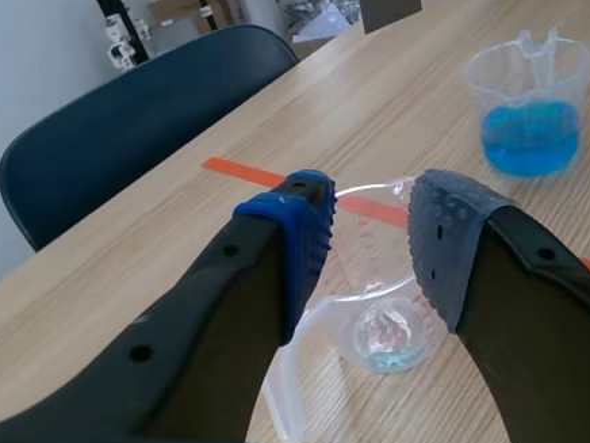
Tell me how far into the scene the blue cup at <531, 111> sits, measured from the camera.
approx. 14.7 in
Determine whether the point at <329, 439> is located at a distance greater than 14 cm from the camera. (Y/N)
Y
